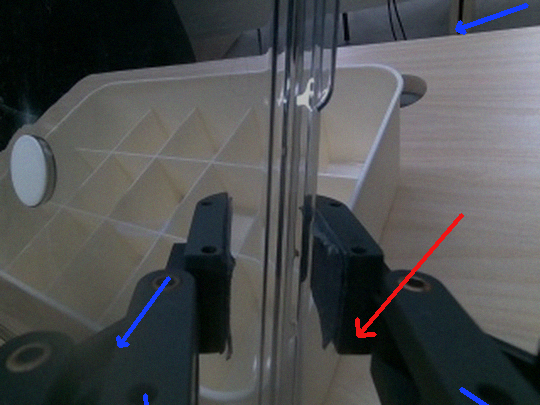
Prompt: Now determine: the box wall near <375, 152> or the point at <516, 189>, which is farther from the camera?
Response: The point at <516, 189>.

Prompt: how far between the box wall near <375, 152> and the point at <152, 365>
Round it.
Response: 16 cm.

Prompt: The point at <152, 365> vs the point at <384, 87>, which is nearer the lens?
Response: The point at <152, 365>.

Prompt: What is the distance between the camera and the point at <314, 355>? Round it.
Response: 15 cm.

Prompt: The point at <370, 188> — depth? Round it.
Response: 19 cm.

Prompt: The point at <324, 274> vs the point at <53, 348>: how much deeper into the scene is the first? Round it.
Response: 3 cm.

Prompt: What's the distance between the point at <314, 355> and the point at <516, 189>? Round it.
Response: 16 cm.

